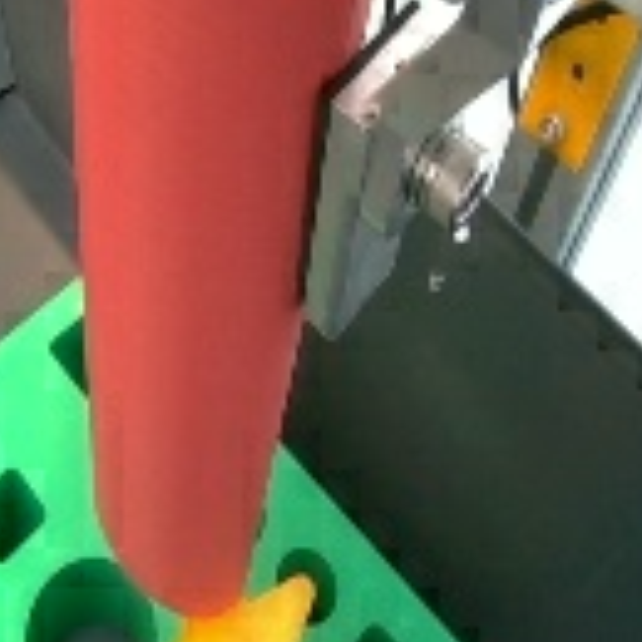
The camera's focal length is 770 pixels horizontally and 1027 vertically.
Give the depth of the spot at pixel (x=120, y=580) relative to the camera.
32.5 centimetres

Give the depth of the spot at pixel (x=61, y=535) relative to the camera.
31.8 centimetres

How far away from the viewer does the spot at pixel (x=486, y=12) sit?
10.6 centimetres

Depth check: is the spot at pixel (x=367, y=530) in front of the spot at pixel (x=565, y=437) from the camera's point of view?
no

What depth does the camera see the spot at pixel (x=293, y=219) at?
13.4 centimetres

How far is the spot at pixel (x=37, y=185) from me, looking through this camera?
48.0 centimetres

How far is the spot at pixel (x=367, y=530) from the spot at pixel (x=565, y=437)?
11.1 centimetres

